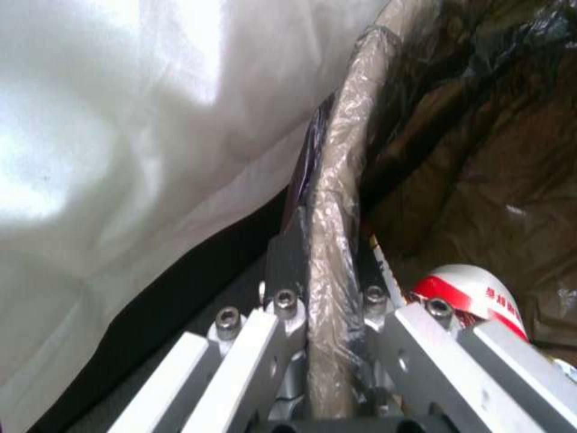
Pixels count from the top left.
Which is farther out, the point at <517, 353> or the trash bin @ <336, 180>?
Probably the trash bin @ <336, 180>.
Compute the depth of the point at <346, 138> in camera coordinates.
About 11.5 centimetres.
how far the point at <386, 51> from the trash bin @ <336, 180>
Best guess: 5.3 centimetres.
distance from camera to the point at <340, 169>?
11.2 centimetres or so.
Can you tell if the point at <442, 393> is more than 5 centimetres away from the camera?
Yes.
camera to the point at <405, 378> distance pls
Looks like 8.4 centimetres.
